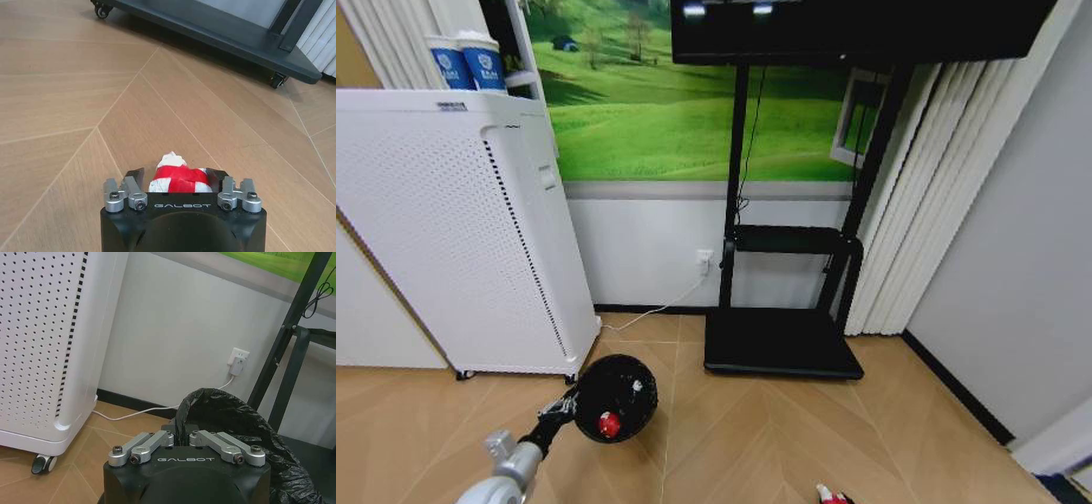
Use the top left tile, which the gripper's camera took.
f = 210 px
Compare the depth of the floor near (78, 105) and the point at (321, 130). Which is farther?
The point at (321, 130) is further away.
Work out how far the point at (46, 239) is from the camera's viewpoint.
Somewhere near 0.166 metres.
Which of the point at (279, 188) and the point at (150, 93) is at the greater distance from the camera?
The point at (150, 93), I'd say.
